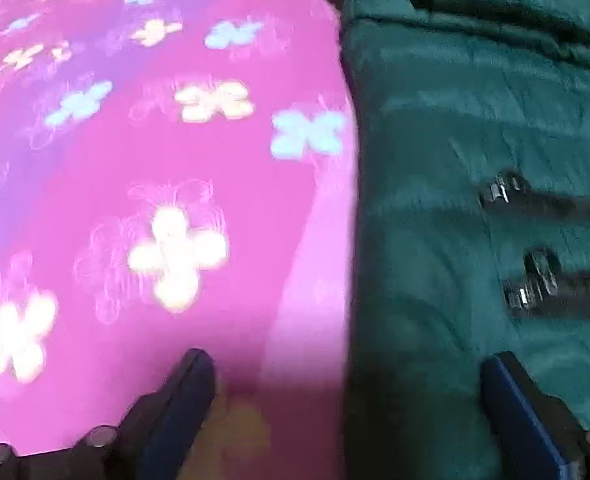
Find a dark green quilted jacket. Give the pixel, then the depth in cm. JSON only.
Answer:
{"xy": [550, 155], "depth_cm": 14.9}

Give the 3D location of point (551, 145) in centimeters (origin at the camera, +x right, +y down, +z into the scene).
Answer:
(11.6, -4.5, 15.3)

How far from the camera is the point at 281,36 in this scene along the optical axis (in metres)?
0.24

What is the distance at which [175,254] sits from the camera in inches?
5.69

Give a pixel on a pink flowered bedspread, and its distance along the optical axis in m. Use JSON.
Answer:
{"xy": [107, 155], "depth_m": 0.175}

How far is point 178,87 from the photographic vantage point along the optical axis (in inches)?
8.11

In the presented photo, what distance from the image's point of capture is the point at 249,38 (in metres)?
0.24

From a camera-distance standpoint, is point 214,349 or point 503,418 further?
point 214,349

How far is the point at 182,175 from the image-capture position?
0.17m

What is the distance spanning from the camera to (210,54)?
0.744ft

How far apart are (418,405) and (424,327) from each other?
22 millimetres

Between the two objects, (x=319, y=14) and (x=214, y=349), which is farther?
(x=319, y=14)

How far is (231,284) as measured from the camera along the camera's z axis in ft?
0.45

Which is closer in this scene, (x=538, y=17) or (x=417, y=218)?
(x=417, y=218)

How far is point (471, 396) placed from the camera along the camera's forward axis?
94 millimetres

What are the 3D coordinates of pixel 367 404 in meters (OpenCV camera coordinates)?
(0.019, 0.045, 0.103)

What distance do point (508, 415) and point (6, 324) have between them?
0.564 ft

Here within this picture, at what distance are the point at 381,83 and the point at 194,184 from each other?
0.311 ft

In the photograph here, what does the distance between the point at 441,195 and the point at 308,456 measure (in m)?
0.10
